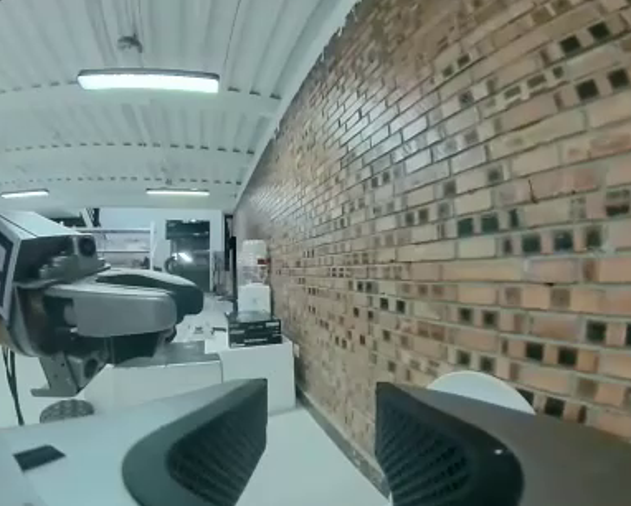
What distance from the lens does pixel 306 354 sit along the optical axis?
5.495 feet

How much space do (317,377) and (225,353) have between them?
61.6 centimetres

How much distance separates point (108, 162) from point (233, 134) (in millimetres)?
2340

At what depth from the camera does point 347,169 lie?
118.6 centimetres

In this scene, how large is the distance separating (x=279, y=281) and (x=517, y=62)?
2147mm

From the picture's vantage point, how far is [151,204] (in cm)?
454.8

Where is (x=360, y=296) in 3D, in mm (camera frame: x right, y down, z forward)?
(202, 195, 1085)

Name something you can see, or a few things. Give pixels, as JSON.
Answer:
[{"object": "raised lid", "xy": [481, 386]}]

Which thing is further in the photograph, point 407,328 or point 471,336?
point 407,328

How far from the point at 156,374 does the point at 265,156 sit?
2515mm

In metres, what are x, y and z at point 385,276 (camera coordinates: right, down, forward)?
(0.271, 0.092, 0.935)

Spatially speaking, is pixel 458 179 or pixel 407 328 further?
pixel 407 328

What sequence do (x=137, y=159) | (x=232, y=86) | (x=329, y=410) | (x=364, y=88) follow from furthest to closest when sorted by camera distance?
(x=137, y=159), (x=232, y=86), (x=329, y=410), (x=364, y=88)

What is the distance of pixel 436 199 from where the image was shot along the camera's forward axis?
2.334ft

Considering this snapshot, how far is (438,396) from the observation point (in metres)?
0.075

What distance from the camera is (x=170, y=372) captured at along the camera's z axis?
131.6 centimetres

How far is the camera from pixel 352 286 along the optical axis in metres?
1.147

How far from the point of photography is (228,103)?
2.462 meters
